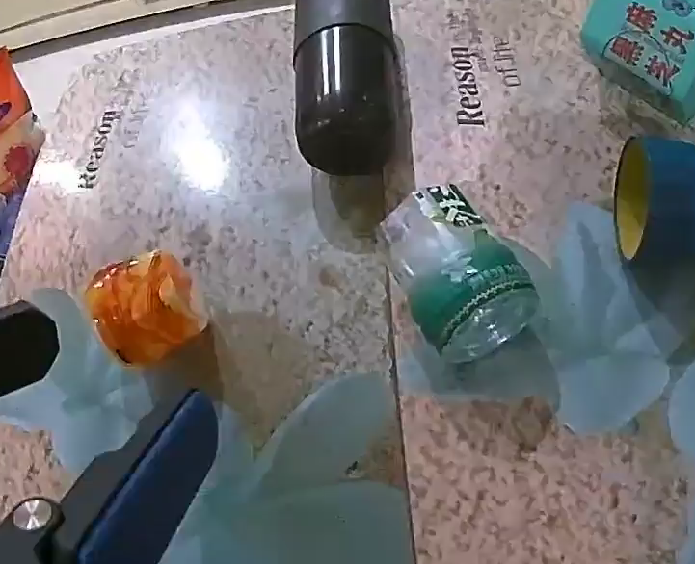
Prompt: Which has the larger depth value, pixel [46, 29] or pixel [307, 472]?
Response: Pixel [46, 29].

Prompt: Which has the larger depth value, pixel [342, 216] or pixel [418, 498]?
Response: Pixel [342, 216].

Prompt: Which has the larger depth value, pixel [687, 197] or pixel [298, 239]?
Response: Pixel [298, 239].

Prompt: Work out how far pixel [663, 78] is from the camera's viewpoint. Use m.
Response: 0.323 m.

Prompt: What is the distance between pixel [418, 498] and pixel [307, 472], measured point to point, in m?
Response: 0.063 m.

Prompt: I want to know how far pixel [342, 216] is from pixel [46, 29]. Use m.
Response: 2.046 m.

